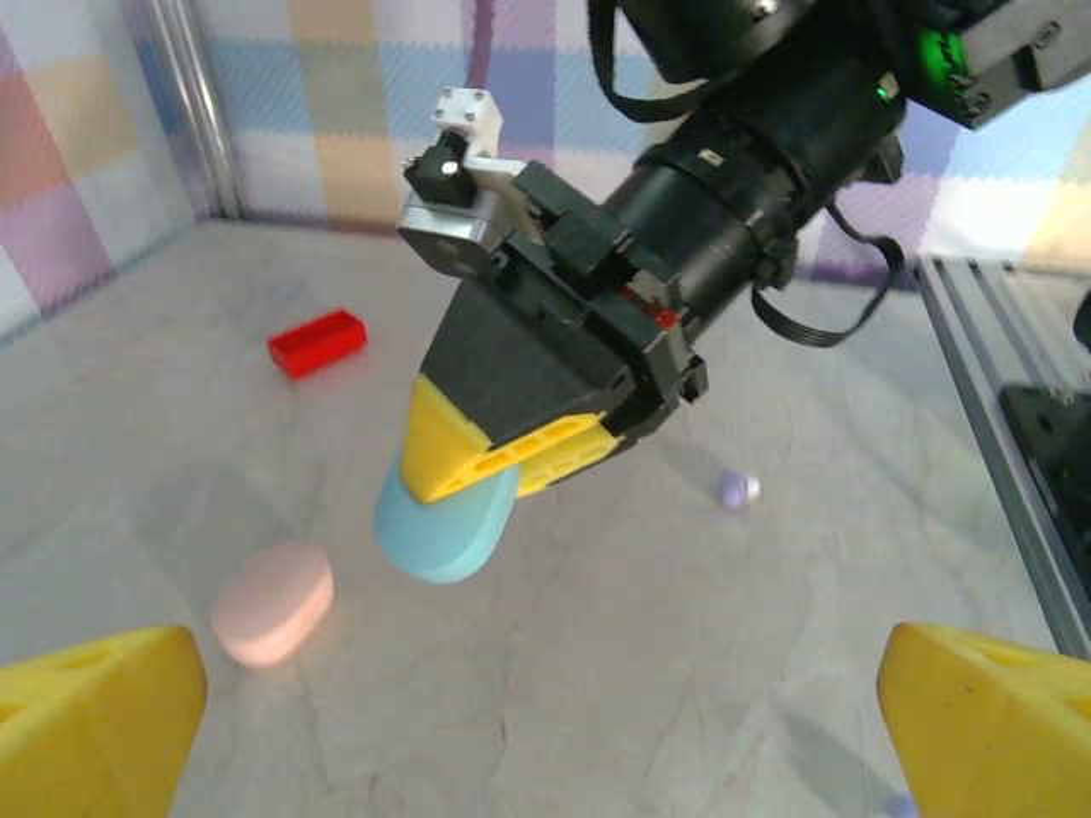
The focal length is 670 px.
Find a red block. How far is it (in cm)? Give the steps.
Position in the image: (334, 336)
Edge pixels: (277, 362), (362, 322)
Size in pixels = sqrt((362 - 277)**2 + (362 - 322)**2) = 94 px
Actual size ~ 6.6 cm
Depth = focal length * actual size / size in pixels = 670 * 6.6 / 94 = 47.0 cm
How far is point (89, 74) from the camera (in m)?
0.594
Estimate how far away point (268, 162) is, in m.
0.743
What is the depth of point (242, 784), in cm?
26.2
